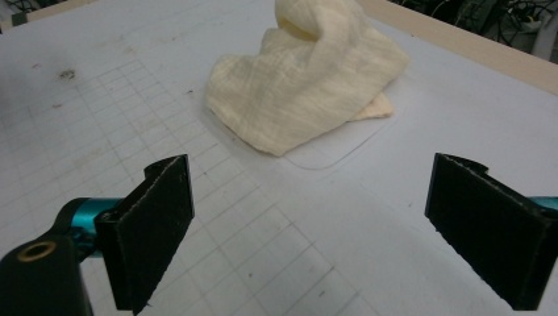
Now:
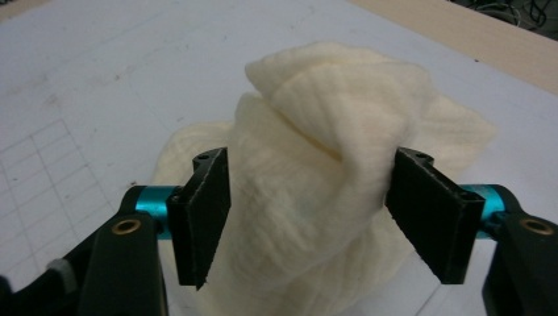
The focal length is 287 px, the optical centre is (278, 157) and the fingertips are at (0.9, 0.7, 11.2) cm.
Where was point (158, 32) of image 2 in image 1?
[200, 14]
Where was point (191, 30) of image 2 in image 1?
[223, 14]
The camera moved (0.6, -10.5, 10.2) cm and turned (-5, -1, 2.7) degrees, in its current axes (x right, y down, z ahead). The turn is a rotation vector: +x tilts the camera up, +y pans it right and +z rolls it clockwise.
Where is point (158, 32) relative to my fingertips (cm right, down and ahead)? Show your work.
Same point in image 1: (200, 14)
Lens distortion: small
Corrected for the turn = (200, 14) rotated by (5, 1, -2.7) degrees = (194, -14)
Parallax in y = -14 − 32 = -46 px
Pixels from centre = -14 − 157 = -171 px
Depth = (focal length × move down − pixels from centre × move ahead) / parallax = (287 × (-10.5) − (-171) × 10.2) / (-46) = (-3013.5 − (-1744.2)) / (-46) = -1269.3 / (-46) = 27.6 cm
Right of the camera ≈ -11.6 cm
Down from the camera ≈ -12.2 cm
From the fingertips = (right, down, depth) − fingertips = (-11.6, -12.2, 27.6) − (0.9, 0.7, 11.2) = (-12.5, -12.9, 16.4) cm
Between the fingers? no
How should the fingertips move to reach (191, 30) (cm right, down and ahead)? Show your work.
Same point in image 1: (223, 14)
Lens distortion: small
Corrected for the turn = (223, 14) rotated by (5, 1, -2.7) degrees = (218, -15)
Parallax in y = -15 − 30 = -45 px
Pixels from centre = -15 − 157 = -172 px
Depth = (focal length × move down − pixels from centre × move ahead) / parallax = (287 × (-10.5) − (-172) × 10.2) / (-45) = (-3013.5 − (-1754.4)) / (-45) = -1259.1 / (-45) = 28.0 cm
Right of the camera = (x − centre x) × depth / focal length = (191 − 278) × 28.0 / 287 = -8.5 cm
Down from the camera = (y − centre y) × depth / focal length = (30 − 157) × 28.0 / 287 = -12.4 cm
From the fingertips = (right, down, depth) − fingertips = (-8.5, -12.4, 28.0) − (0.9, 0.7, 11.2) = (-9.4, -13.1, 16.8) cm
Between the fingers? no
